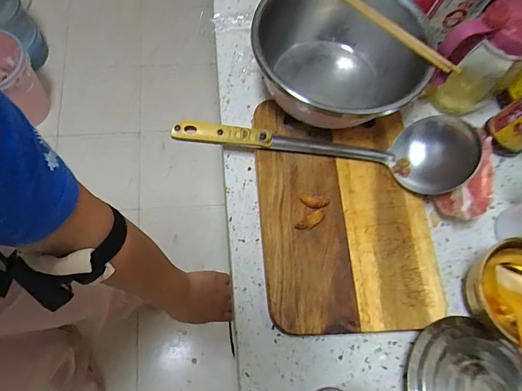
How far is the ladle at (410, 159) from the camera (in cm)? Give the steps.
Opposite edges: (170, 135), (481, 137)
True size ≈ 37.4 cm
Size in pixels = √((481 - 170)² + (137 - 135)²) = 311 px
Focal length ≈ 370 px
Distance = focal length × true size / size in pixels = 370 × 37.4 / 311 = 44.5 cm
